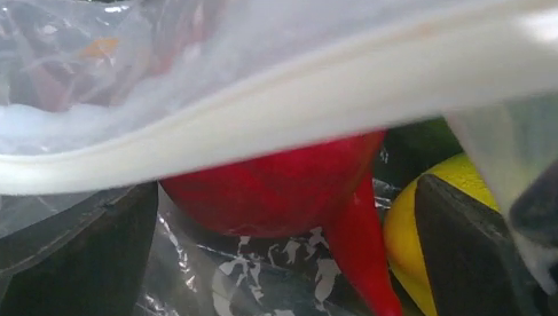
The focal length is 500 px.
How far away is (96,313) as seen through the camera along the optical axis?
0.359 ft

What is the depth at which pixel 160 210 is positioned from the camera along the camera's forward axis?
0.195 m

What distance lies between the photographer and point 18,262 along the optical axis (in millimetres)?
84

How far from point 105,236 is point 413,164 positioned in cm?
14.0

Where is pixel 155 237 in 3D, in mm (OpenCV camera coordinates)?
(-47, 30, 192)

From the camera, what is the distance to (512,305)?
0.283 ft

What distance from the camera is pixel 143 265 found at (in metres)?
0.144

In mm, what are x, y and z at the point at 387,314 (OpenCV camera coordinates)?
(36, 52, 167)

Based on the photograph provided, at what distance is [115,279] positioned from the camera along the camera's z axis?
0.394 feet

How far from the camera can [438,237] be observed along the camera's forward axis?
0.130 meters

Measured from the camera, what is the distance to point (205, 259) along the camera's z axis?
7.52 inches

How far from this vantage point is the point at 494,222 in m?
0.104

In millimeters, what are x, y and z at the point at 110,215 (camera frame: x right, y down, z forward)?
(-39, 13, 116)
